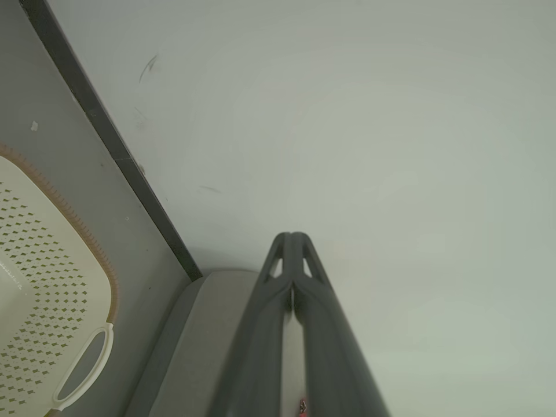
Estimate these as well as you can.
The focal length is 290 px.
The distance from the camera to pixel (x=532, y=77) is 34.0 centimeters.
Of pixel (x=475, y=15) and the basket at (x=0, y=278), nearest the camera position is pixel (x=475, y=15).
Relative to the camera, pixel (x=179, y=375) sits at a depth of 52.5 centimeters.
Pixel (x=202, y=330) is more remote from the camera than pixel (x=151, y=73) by 10.6 centimeters.
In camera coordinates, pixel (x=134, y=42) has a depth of 44.2 centimeters.
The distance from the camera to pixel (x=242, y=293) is 63.3 centimeters.
